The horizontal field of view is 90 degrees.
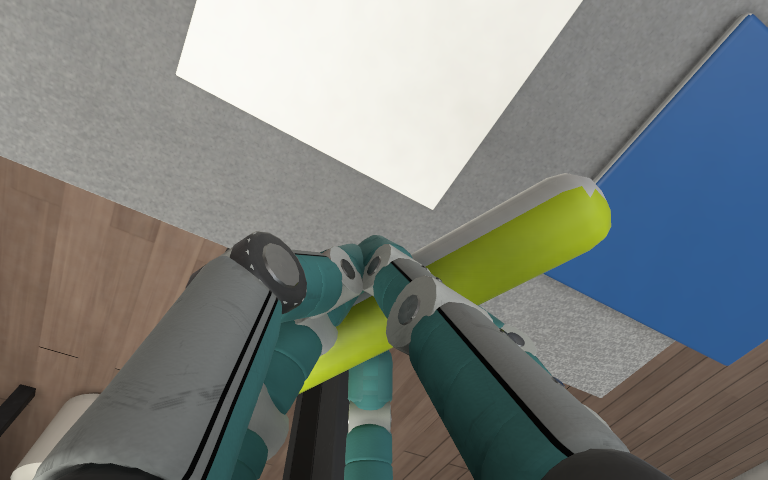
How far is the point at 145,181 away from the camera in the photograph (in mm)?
396

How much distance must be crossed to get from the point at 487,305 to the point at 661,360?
1682mm

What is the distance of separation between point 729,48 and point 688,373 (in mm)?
1949

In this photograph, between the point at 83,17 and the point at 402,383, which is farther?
the point at 402,383

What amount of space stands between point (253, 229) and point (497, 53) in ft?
1.005

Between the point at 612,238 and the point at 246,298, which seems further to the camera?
the point at 612,238

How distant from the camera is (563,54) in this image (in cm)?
35.0

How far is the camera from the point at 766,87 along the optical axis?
1.178 ft

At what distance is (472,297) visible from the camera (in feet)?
0.426

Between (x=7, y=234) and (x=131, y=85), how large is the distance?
1.341m

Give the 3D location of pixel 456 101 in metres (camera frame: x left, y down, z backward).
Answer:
(-0.069, -0.132, -0.365)

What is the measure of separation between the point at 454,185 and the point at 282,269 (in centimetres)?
35.4

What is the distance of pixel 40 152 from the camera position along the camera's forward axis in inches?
14.82

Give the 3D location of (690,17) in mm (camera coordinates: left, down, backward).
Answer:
(-271, -197, -339)

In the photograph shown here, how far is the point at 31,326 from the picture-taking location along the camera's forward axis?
1448 millimetres

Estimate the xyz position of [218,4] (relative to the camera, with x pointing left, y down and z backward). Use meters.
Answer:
(0.137, -0.195, -0.316)

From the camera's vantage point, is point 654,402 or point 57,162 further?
point 654,402

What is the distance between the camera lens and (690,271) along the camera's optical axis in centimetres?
47.1

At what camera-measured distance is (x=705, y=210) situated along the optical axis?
426 mm

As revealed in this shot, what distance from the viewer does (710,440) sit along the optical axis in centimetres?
205.6

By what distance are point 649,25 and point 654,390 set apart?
2.015m

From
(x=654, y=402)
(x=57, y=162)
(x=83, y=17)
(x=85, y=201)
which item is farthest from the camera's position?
(x=654, y=402)

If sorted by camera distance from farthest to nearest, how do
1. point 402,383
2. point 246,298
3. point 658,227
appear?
point 402,383
point 658,227
point 246,298
